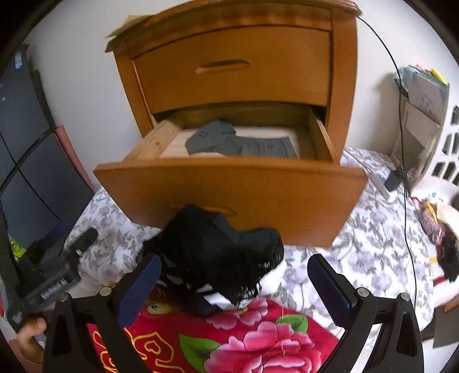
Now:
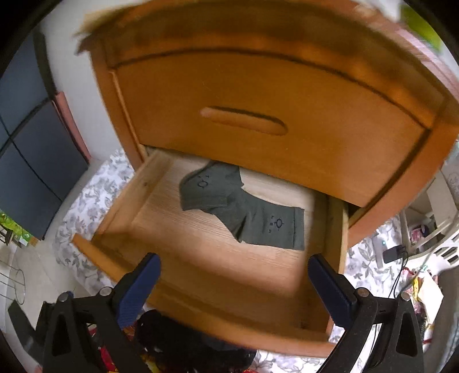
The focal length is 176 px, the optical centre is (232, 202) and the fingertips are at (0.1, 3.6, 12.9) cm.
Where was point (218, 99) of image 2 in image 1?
[205, 59]
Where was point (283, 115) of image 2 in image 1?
[243, 56]
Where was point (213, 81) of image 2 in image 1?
[200, 50]
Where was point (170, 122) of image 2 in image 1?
[175, 84]
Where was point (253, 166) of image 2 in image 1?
[234, 96]
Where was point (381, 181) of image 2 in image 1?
[323, 76]
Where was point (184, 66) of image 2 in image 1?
[183, 46]
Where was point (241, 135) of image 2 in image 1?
[222, 77]
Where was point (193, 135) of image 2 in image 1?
[192, 88]
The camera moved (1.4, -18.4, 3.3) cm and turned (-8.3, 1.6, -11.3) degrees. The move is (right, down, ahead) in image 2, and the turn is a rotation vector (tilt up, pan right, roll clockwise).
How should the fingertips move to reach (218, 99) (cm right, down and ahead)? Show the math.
Same point in image 1: (205, 59)
Lens distortion: too large to triangulate
Depth ≈ 16.1 cm
Right of the camera ≈ -1.5 cm
Down from the camera ≈ -10.8 cm
From the fingertips = (right, down, depth) − fingertips = (-1.5, -10.8, 16.1) − (0.1, 3.6, 12.9) = (-1.6, -14.4, 3.2) cm
Between the fingers? no
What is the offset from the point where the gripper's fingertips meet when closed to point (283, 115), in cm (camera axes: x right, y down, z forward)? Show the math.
Same point in image 1: (243, 56)
Lens distortion: too large to triangulate
Depth ≈ 15.2 cm
Right of the camera ≈ 5.0 cm
Down from the camera ≈ -8.5 cm
From the fingertips = (right, down, depth) − fingertips = (5.0, -8.5, 15.2) − (0.1, 3.6, 12.9) = (4.9, -12.1, 2.3) cm
Between the fingers? no
